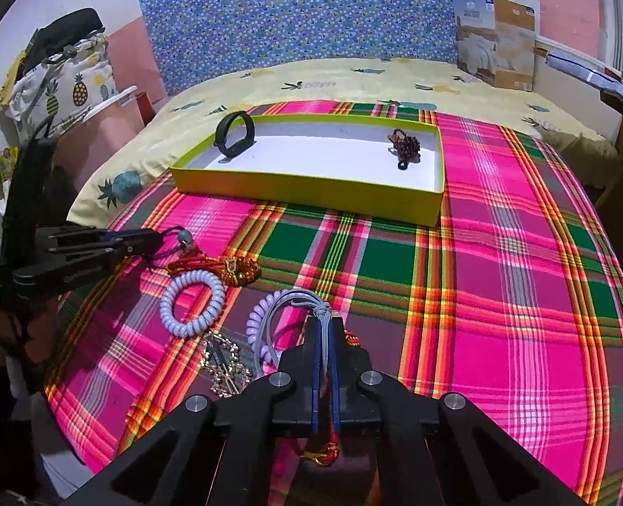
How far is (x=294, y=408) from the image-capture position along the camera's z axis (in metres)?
0.07

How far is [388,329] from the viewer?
149mm

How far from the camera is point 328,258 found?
0.19 meters

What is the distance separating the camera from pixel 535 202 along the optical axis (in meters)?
0.21

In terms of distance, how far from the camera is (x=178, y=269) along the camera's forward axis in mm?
195

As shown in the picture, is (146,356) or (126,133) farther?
(126,133)

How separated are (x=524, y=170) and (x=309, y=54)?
135.5cm

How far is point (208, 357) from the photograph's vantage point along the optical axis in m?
0.15

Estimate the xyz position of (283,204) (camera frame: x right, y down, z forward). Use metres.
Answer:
(-0.025, -0.044, 0.239)

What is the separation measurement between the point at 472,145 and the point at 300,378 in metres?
0.36

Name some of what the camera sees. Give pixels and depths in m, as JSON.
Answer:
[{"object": "yellow tray", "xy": [306, 193], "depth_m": 0.219}]

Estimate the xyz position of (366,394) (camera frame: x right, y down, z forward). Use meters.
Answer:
(0.016, 0.042, 0.071)

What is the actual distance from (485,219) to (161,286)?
280mm

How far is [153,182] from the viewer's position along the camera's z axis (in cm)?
31.8

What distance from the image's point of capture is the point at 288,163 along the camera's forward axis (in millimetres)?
289

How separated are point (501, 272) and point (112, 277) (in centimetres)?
33.7

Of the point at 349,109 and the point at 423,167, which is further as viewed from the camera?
the point at 349,109

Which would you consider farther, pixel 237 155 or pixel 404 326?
pixel 237 155
